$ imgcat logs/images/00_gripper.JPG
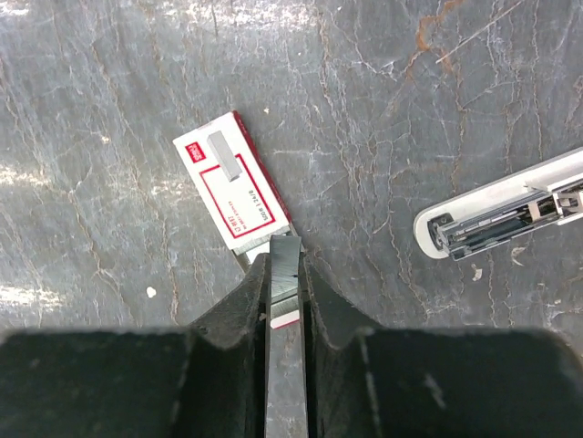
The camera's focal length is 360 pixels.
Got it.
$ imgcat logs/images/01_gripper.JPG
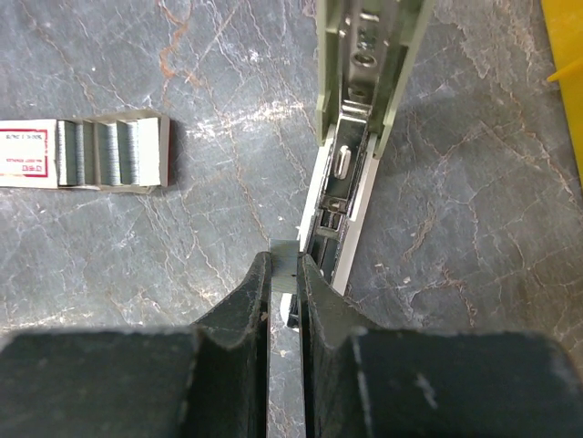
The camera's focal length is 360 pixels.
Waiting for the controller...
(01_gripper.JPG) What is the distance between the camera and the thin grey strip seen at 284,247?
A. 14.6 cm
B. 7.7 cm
A
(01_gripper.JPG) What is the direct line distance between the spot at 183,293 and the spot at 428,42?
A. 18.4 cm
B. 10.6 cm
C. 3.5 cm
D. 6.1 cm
A
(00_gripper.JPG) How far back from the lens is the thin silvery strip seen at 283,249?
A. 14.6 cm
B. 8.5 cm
A
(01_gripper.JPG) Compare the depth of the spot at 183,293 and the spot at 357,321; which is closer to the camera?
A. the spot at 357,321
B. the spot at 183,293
A
